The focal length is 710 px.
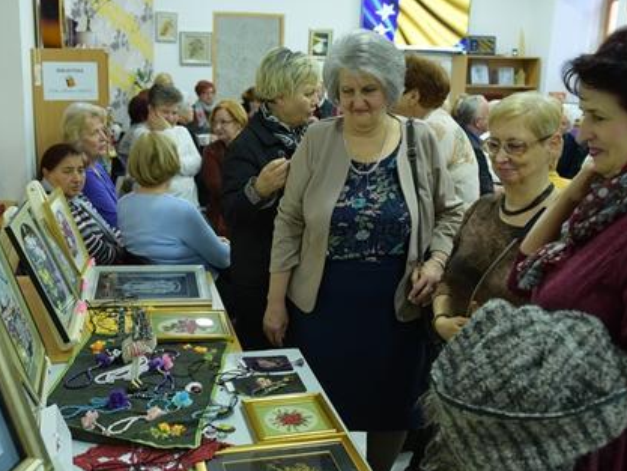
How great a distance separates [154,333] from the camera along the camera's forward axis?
6.62 ft

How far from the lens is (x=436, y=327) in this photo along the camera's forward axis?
1.93m

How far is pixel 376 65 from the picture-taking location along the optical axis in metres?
2.00

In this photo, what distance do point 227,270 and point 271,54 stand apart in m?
0.94

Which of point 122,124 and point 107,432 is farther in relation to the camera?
point 122,124

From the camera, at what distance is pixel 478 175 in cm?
326

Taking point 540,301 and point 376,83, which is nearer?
point 540,301

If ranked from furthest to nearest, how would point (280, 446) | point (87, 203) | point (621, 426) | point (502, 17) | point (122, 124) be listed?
point (502, 17) → point (122, 124) → point (87, 203) → point (280, 446) → point (621, 426)

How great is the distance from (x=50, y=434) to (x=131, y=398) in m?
0.41

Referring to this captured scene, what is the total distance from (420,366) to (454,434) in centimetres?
110

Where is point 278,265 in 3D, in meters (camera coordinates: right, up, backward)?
(-0.11, -0.09, -2.19)

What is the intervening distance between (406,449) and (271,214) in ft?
4.70

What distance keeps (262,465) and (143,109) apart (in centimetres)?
416

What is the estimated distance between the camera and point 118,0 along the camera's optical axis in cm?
751

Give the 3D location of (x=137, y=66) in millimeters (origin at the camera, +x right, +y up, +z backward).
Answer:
(-2124, 2033, -8438)

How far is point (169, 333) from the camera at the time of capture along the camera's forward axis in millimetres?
2046

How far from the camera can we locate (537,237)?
1.55m

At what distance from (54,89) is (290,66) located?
2.04m

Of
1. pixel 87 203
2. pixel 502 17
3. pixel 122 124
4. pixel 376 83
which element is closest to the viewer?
pixel 376 83

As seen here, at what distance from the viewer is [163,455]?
56.8 inches

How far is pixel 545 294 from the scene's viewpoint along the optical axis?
1274 mm

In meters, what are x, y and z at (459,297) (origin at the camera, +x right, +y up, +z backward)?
(0.40, -0.17, -1.97)

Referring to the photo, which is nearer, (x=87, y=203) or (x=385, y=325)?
(x=385, y=325)
